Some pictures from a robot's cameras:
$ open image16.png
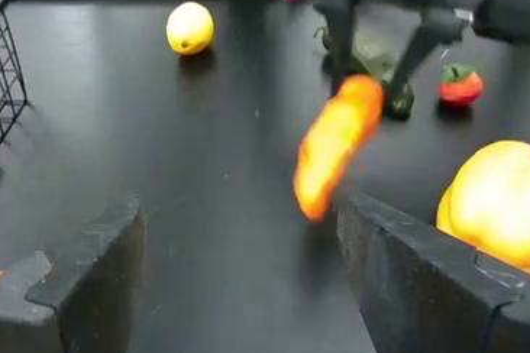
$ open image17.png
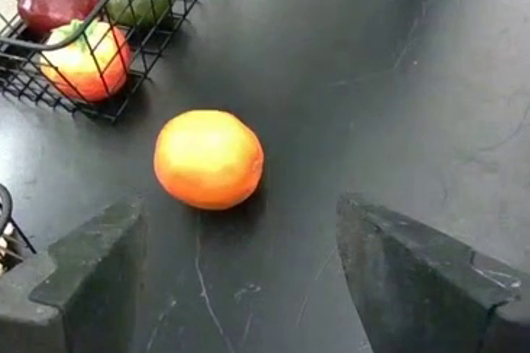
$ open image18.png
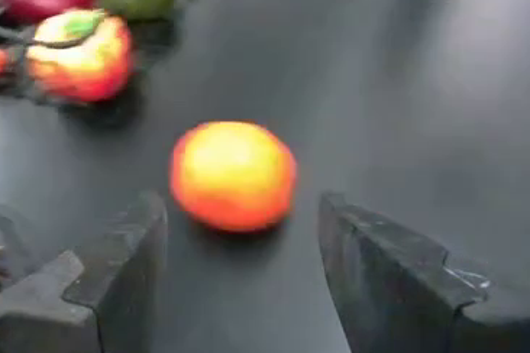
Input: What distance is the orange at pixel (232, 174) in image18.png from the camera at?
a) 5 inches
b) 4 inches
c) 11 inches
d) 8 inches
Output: c)
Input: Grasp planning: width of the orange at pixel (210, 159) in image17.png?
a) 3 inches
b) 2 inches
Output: a)
